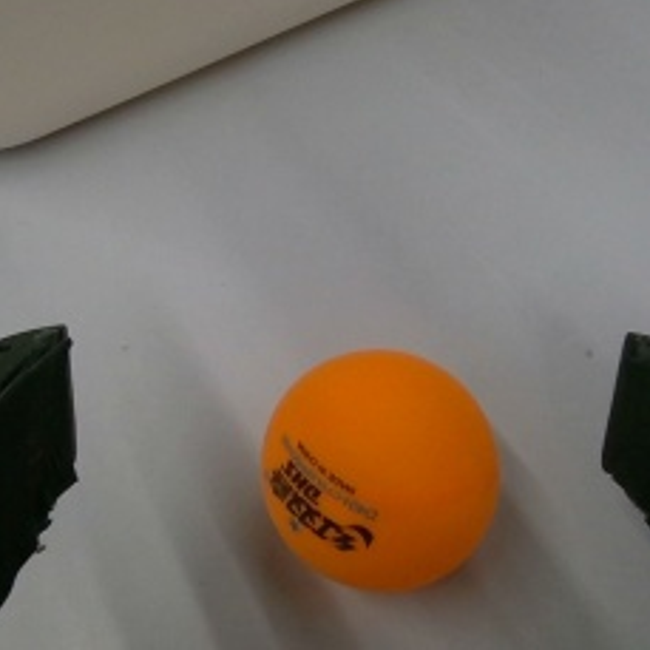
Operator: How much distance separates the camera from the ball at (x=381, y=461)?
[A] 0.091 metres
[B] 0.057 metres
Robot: A
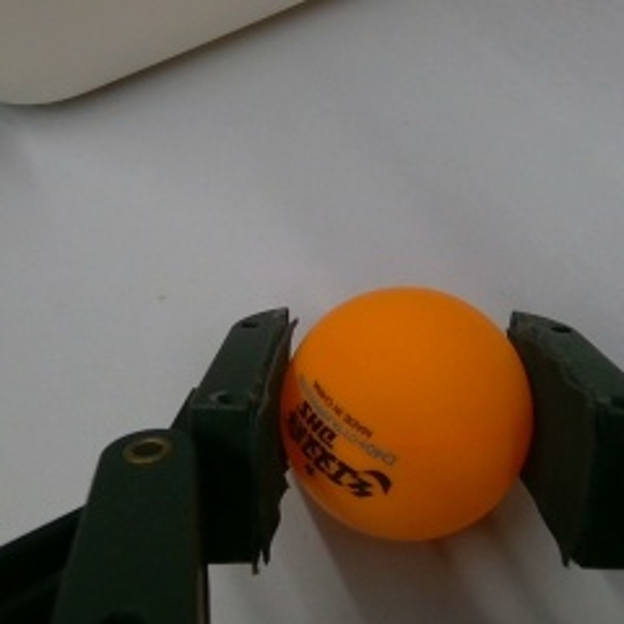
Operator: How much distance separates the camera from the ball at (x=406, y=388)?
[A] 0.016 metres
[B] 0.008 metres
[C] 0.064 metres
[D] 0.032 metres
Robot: C
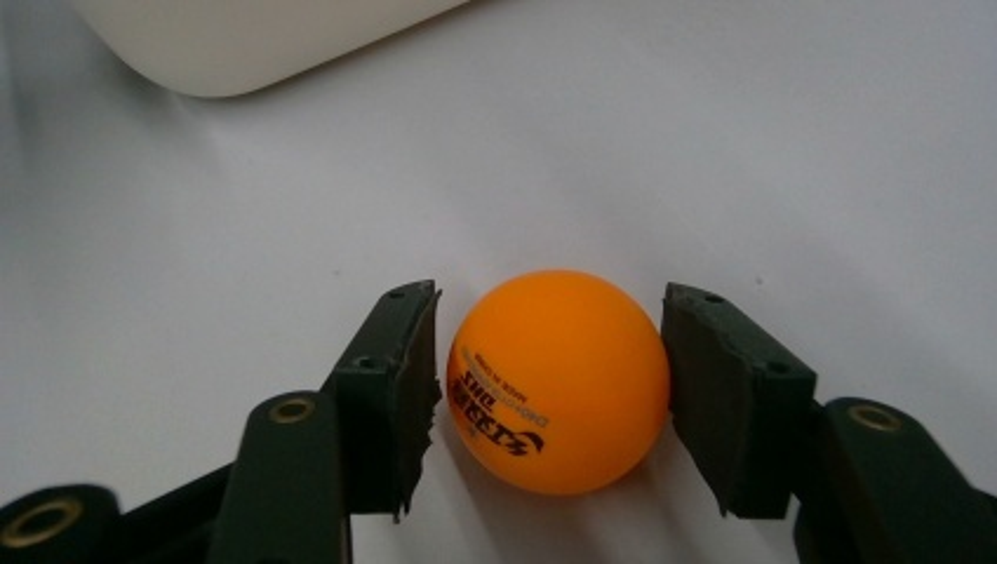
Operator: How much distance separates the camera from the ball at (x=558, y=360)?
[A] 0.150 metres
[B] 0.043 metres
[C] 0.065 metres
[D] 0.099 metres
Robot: C
